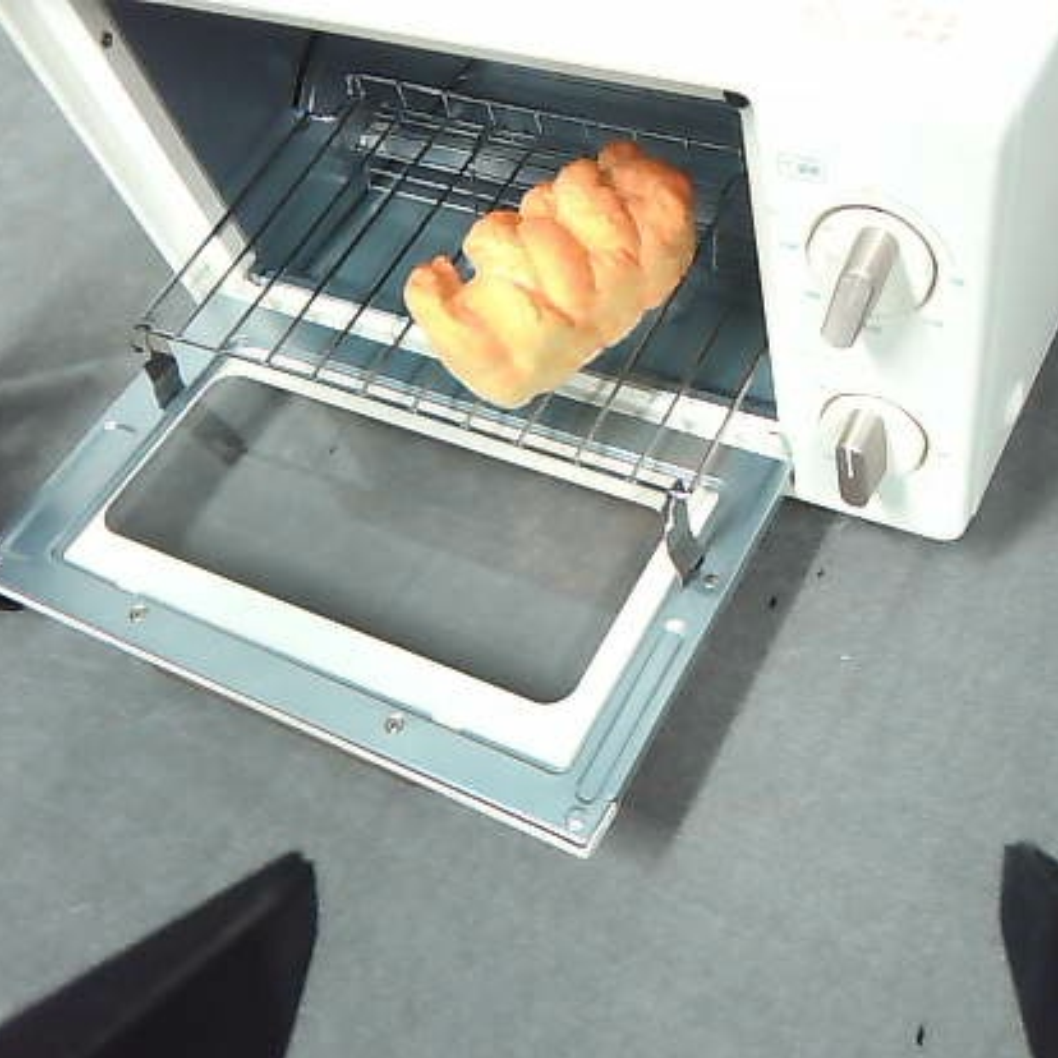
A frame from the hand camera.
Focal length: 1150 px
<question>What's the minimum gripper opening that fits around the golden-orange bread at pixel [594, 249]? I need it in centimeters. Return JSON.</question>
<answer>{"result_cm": 5.6}</answer>
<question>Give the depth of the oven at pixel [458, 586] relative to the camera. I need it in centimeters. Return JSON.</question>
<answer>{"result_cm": 47.3}</answer>
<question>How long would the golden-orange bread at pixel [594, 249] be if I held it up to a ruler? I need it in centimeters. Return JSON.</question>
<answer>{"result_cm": 10.6}</answer>
